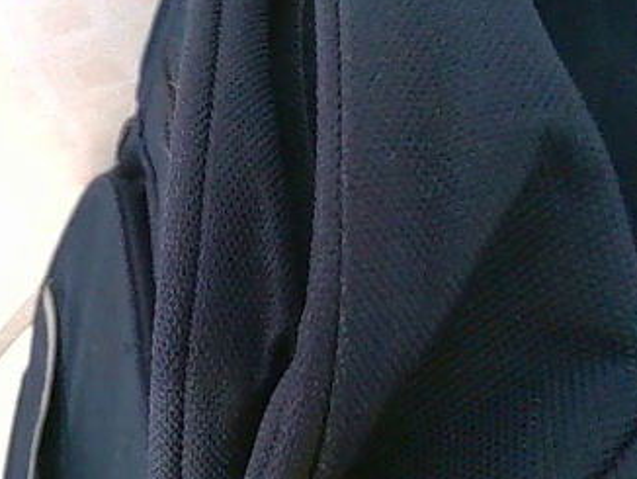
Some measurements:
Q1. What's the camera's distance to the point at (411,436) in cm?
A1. 8.7 centimetres

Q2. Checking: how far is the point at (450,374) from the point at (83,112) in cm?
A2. 38.6 centimetres

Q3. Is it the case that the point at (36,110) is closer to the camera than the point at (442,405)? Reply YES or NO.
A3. NO

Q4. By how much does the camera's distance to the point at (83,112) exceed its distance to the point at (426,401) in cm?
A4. 34.4 centimetres

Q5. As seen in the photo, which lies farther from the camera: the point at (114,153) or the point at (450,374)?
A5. the point at (114,153)

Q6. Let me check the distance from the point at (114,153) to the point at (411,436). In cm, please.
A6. 41.9 centimetres

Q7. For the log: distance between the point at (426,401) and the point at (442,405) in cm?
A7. 0.2 centimetres

